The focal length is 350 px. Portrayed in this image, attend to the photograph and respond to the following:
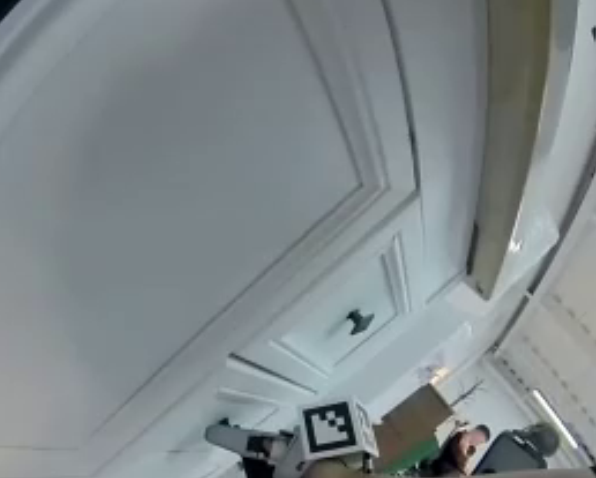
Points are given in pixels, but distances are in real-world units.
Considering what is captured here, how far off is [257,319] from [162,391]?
0.357 ft

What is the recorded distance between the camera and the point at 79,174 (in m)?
0.144

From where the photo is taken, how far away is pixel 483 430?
3344mm

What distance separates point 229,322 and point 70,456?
0.674 feet

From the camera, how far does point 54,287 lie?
0.523 feet

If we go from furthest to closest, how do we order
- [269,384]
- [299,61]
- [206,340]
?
[269,384]
[206,340]
[299,61]

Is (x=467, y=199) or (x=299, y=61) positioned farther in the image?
(x=467, y=199)

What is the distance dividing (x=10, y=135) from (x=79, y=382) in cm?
17.8

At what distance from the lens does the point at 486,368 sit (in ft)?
18.954

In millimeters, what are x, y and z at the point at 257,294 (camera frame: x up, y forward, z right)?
(-43, 279, -32)

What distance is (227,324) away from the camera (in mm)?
277

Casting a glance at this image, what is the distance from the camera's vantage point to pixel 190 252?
214mm

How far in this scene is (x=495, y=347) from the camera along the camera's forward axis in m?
5.851

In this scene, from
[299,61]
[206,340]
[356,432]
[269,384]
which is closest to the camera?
[299,61]

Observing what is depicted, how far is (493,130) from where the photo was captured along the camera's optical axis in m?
0.340

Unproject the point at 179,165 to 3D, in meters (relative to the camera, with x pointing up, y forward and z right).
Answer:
(0.039, 0.177, -0.058)

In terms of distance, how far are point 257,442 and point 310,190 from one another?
0.278 m

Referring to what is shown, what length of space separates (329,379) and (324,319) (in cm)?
20.0

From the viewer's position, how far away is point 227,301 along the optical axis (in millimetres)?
263

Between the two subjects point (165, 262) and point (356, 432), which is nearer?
point (165, 262)

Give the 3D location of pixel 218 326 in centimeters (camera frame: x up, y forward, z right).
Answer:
(-6.9, 27.2, -6.3)

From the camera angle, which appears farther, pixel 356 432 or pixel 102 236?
pixel 356 432

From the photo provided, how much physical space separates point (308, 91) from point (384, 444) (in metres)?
1.981
